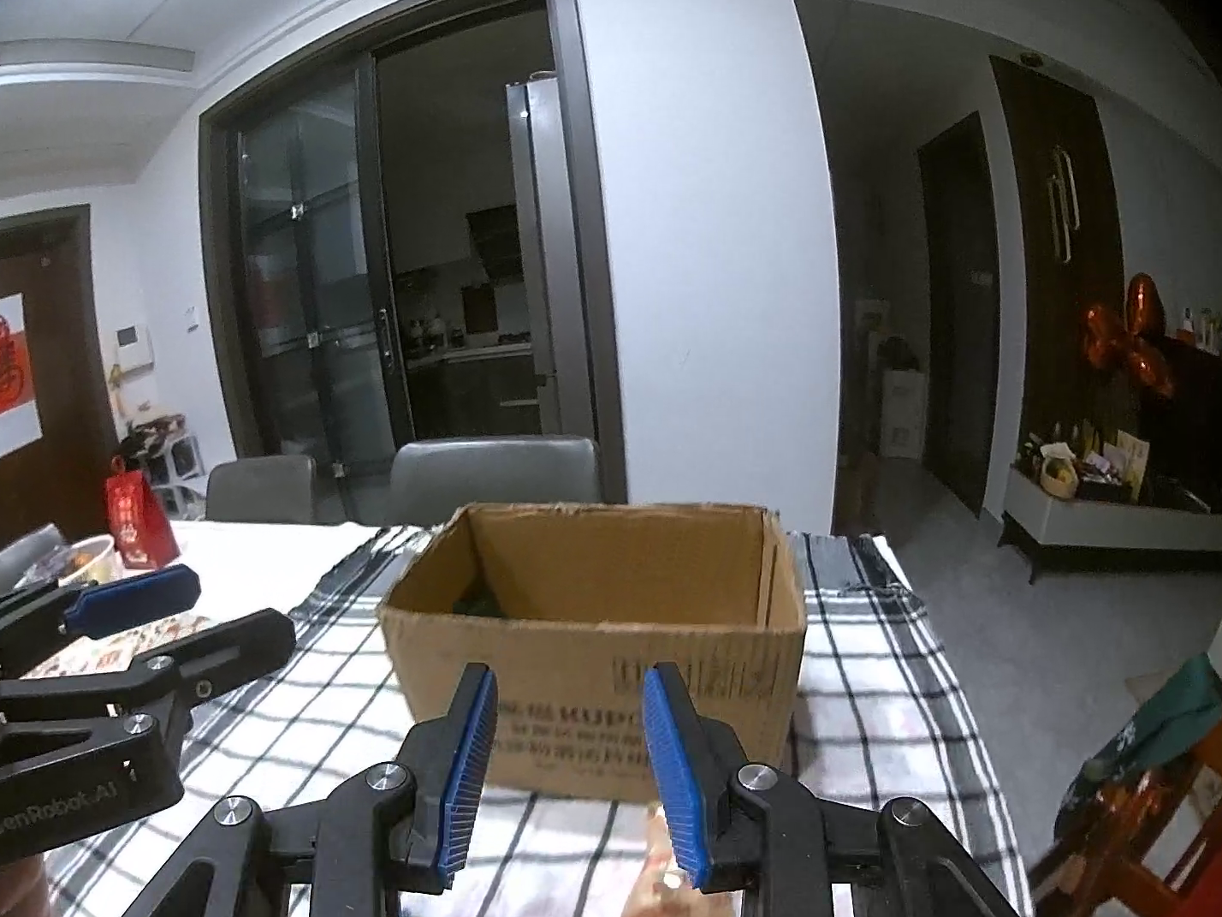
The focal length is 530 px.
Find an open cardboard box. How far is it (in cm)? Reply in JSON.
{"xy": [606, 674], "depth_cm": 25.6}
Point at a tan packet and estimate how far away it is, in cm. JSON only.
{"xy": [670, 896], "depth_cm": 22.3}
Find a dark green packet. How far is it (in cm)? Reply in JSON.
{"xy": [482, 603], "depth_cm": 41.9}
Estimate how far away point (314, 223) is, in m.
1.442
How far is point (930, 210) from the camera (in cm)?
214.5
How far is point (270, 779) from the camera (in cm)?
33.6
